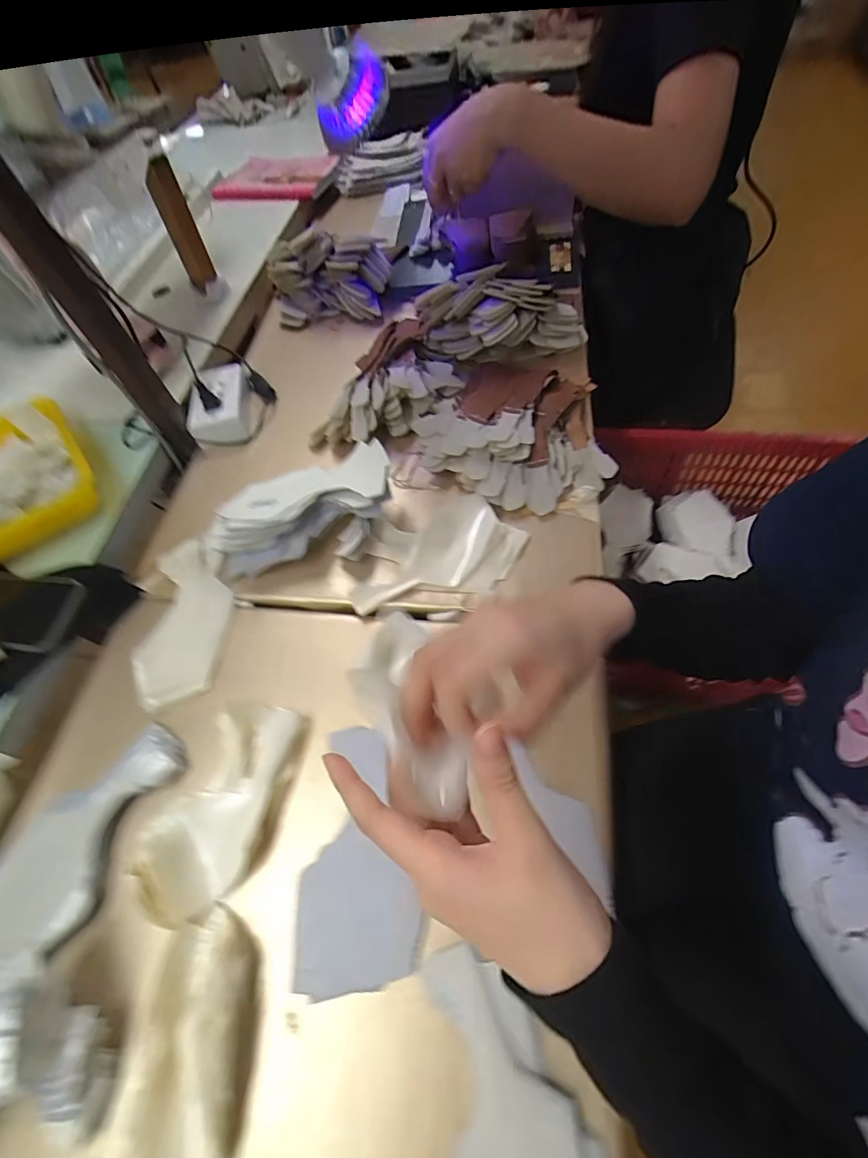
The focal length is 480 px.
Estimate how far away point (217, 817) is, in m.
0.399
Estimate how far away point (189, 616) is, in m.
0.516
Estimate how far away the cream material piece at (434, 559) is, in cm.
52.4
